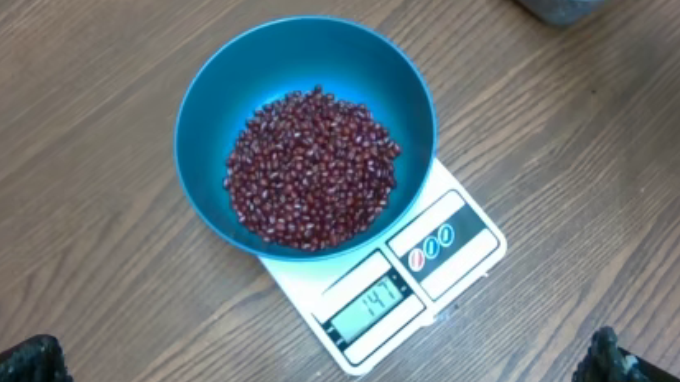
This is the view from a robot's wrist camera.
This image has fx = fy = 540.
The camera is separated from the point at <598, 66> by 0.45 m.
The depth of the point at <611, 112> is 0.44 m.
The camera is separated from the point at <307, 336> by 0.40 m.
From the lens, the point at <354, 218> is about 0.37 m away.
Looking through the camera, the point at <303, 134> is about 0.38 m away.
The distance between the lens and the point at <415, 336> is 0.40 m.
